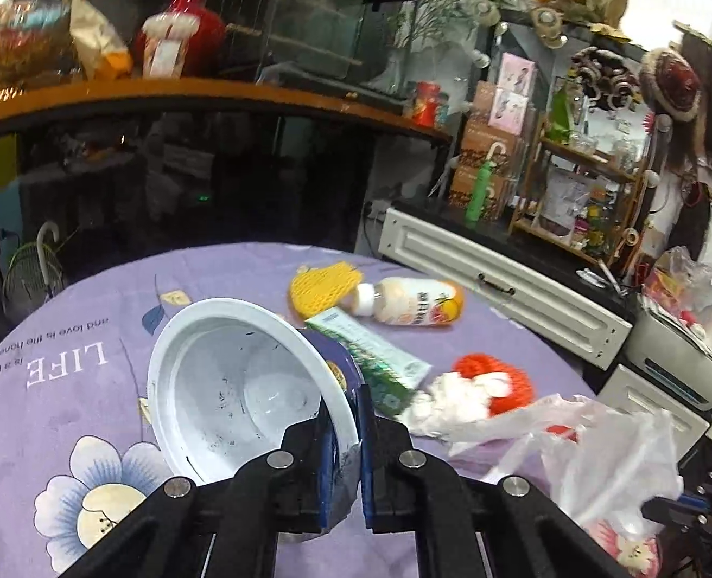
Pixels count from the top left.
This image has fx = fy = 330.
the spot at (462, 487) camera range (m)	0.06
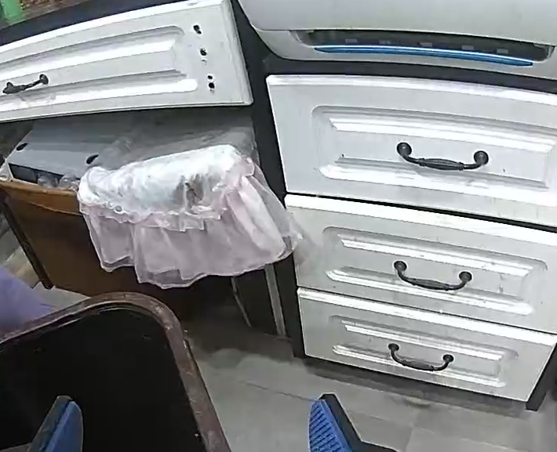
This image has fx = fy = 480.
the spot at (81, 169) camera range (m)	0.88
